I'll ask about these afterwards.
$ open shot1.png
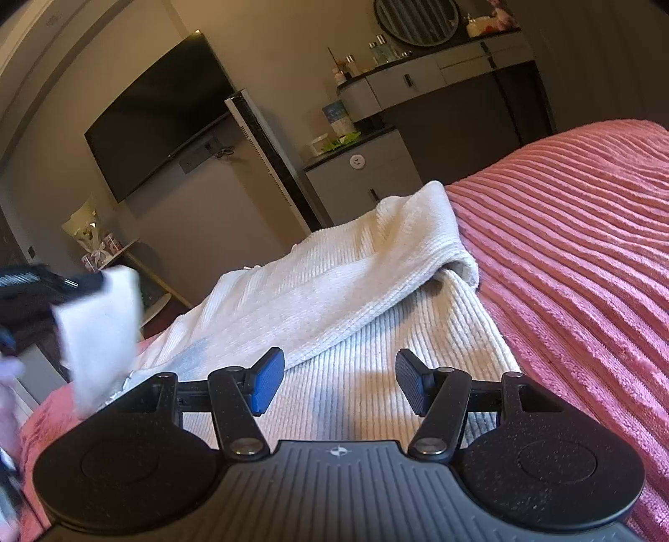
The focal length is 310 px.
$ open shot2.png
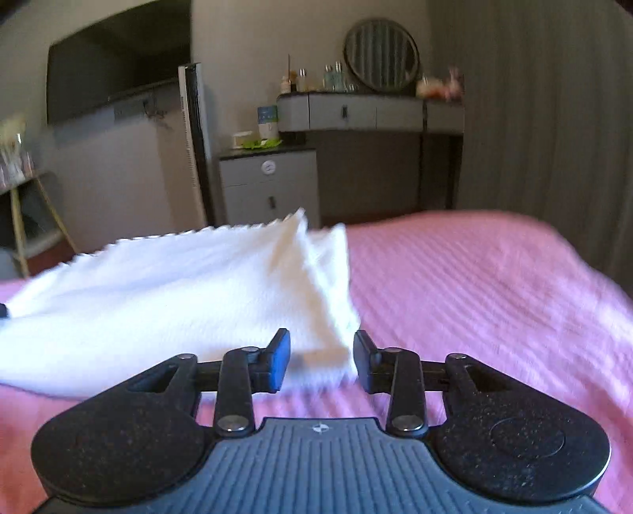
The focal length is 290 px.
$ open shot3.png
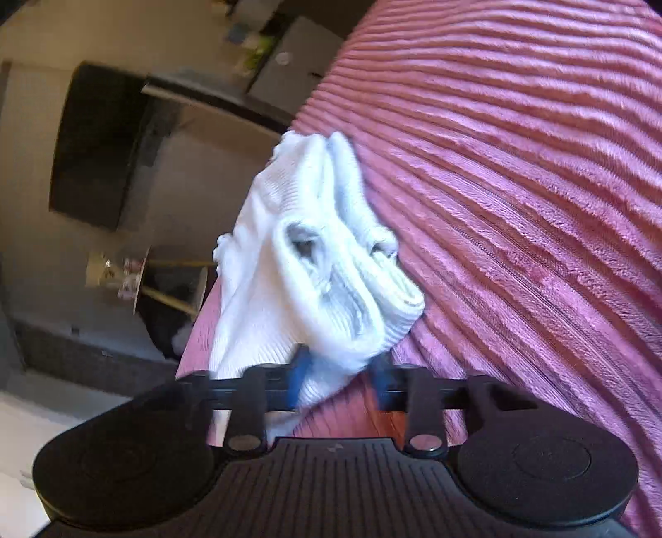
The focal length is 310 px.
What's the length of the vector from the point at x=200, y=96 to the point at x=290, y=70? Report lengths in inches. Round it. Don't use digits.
seventeen inches

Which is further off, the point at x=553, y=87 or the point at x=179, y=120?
the point at x=179, y=120

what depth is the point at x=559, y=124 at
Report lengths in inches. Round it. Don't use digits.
five inches

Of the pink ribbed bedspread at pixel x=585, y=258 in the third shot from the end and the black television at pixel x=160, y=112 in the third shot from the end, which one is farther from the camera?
the black television

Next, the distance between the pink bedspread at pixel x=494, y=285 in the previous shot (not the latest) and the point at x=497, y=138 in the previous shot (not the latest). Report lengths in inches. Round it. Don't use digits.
forty-four inches

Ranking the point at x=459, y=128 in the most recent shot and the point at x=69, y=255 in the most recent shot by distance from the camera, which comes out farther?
the point at x=69, y=255 in the most recent shot

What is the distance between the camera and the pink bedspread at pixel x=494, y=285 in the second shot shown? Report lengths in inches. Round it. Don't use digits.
ten inches

